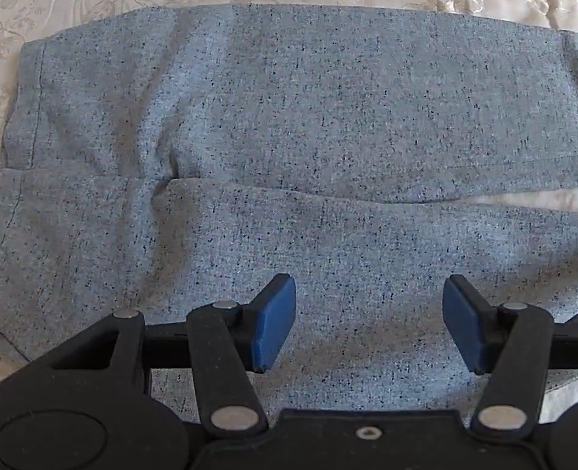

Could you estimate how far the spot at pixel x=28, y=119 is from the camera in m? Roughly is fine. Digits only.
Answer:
0.41
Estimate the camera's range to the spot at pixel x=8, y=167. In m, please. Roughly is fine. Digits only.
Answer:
0.40
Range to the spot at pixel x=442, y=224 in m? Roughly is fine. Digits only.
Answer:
0.31
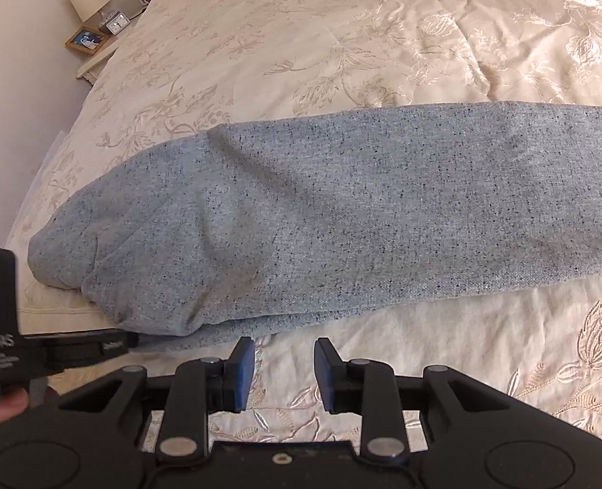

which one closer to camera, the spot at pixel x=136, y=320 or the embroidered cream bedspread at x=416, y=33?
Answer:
spot at pixel x=136, y=320
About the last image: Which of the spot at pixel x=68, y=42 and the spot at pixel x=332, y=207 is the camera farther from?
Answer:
spot at pixel x=68, y=42
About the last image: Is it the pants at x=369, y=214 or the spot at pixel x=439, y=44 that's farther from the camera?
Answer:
spot at pixel x=439, y=44
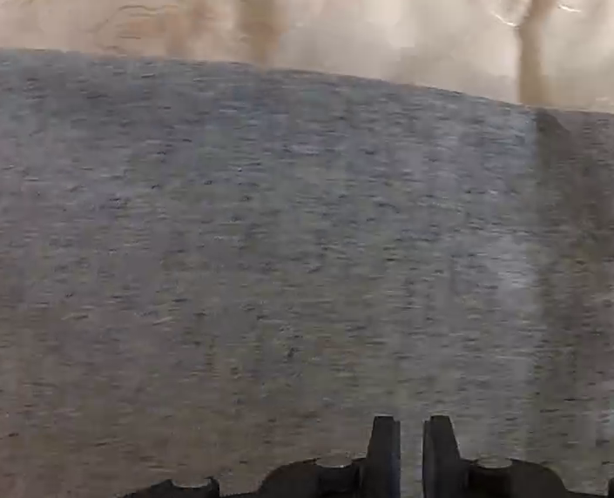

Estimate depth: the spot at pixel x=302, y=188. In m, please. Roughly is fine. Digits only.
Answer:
0.21
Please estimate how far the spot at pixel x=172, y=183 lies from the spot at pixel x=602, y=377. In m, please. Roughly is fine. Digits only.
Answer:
0.15
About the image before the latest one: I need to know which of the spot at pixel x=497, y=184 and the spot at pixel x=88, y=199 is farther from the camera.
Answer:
spot at pixel x=88, y=199
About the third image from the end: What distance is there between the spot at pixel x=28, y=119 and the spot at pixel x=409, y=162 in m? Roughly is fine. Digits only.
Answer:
0.38
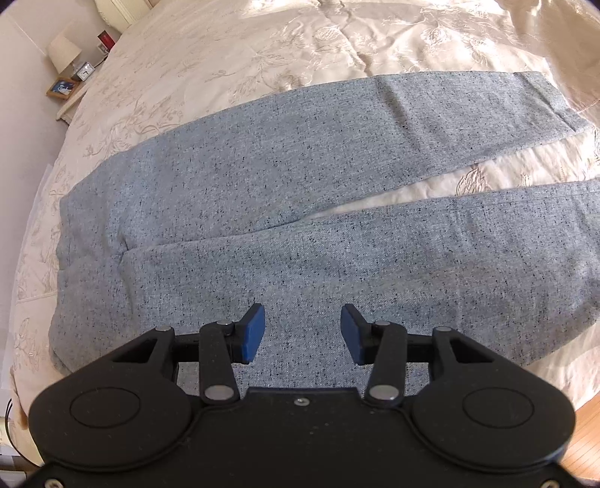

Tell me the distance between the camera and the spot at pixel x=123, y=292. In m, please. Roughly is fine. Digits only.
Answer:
0.28
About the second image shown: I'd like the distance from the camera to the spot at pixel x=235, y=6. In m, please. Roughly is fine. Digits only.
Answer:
0.65
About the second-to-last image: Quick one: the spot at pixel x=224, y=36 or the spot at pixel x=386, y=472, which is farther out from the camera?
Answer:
spot at pixel x=224, y=36
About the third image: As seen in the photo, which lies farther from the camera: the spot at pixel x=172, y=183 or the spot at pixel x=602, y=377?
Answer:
spot at pixel x=172, y=183
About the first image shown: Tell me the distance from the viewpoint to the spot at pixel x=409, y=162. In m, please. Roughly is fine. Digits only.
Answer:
0.35
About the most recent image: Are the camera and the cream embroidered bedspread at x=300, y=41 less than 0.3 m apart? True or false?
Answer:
false
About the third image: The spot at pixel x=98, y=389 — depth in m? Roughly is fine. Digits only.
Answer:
0.19
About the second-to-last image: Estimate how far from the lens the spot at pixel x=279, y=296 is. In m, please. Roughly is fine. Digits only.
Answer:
0.20
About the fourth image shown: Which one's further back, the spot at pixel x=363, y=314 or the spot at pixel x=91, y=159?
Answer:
spot at pixel x=91, y=159
